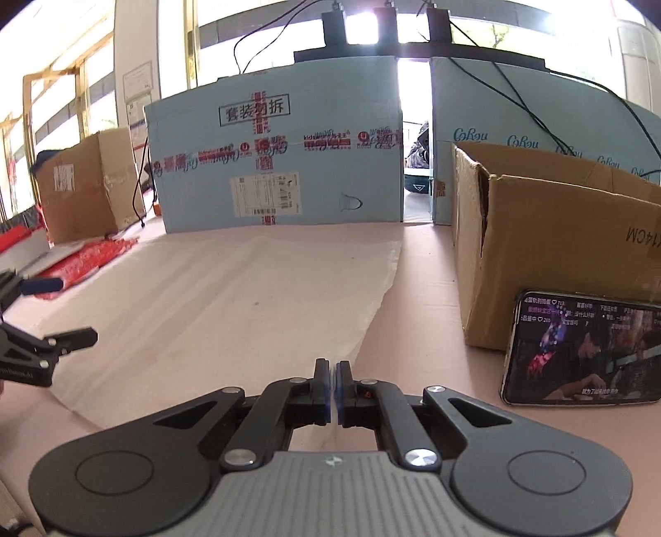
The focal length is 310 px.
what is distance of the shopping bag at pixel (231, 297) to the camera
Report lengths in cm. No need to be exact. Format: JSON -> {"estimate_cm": 33}
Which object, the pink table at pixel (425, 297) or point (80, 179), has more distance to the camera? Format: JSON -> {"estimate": "point (80, 179)"}
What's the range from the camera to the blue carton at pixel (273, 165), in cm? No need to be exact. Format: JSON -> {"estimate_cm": 48}
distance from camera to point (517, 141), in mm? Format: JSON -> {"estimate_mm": 371}
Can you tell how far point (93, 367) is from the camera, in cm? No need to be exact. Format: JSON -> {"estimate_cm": 23}
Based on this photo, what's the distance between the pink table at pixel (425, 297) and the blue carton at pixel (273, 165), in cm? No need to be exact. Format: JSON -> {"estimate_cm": 34}
